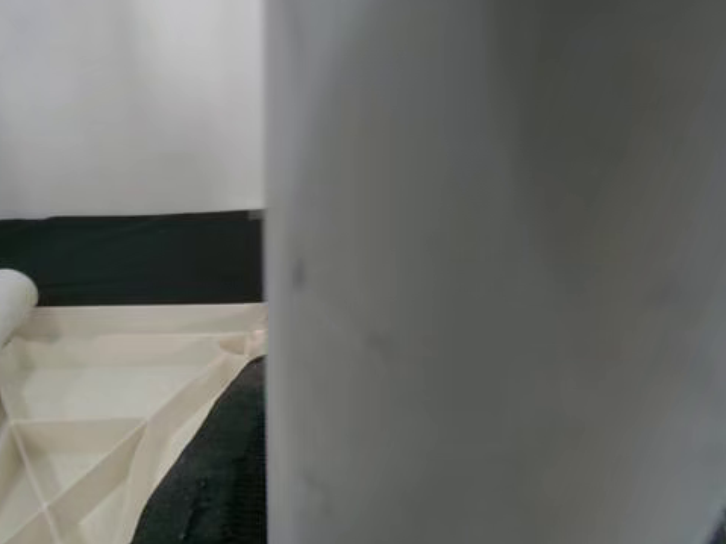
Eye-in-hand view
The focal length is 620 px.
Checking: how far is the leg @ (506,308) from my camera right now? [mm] 52mm
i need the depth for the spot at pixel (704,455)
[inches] 2.4in
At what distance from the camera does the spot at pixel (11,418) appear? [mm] 444mm
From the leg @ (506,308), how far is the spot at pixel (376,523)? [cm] 2.5cm
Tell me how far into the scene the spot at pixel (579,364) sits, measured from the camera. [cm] 5.3cm
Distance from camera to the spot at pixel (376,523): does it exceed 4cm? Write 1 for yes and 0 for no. 1
